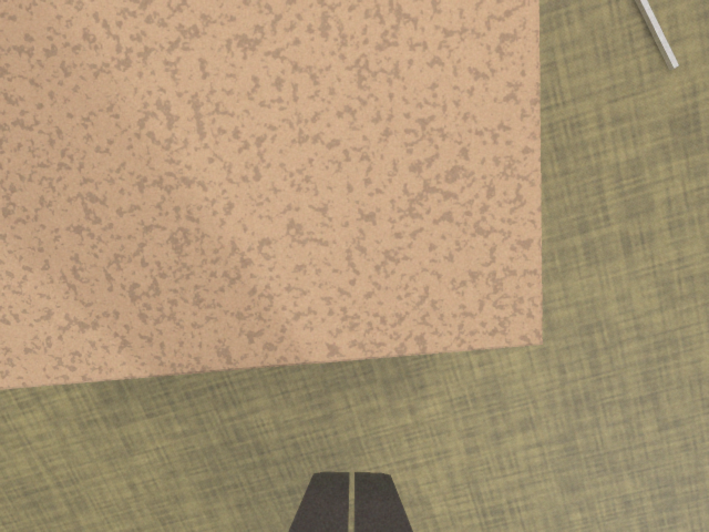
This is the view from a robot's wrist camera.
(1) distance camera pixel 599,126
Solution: In camera coordinates, pixel 599,126 has a depth of 0.185 m.
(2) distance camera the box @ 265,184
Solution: In camera coordinates, the box @ 265,184 has a depth of 0.099 m.
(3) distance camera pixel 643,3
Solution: In camera coordinates, pixel 643,3 has a depth of 0.171 m.
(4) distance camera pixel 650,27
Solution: In camera coordinates, pixel 650,27 has a depth of 0.174 m.
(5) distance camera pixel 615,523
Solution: In camera coordinates, pixel 615,523 has a depth of 0.230 m.
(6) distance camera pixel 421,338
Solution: In camera coordinates, pixel 421,338 has a depth of 0.107 m.
